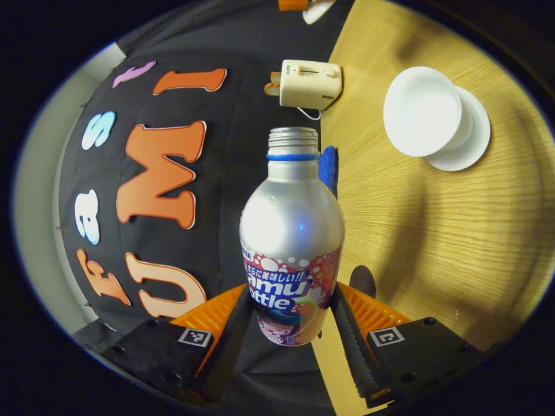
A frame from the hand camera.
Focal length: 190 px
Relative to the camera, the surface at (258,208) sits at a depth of 9.1 cm.
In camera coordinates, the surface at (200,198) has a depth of 48.8 cm.
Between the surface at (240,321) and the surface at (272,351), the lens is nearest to the surface at (240,321).
